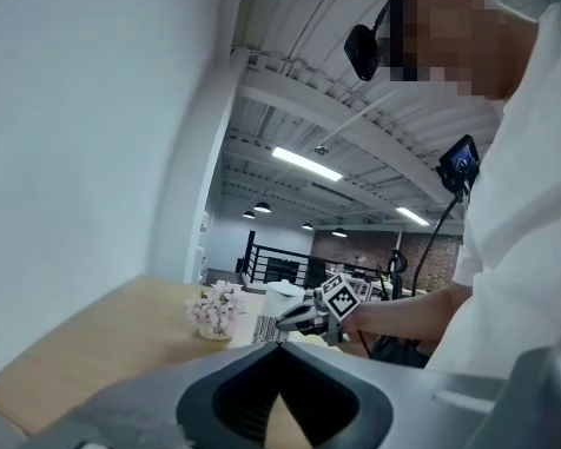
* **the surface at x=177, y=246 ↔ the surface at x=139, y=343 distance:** 3.0ft
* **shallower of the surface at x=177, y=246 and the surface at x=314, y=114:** The surface at x=177, y=246
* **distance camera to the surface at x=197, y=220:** 4.3ft
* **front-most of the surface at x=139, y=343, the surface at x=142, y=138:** The surface at x=139, y=343
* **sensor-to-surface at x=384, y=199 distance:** 13.0ft
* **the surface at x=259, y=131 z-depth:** 9.3ft
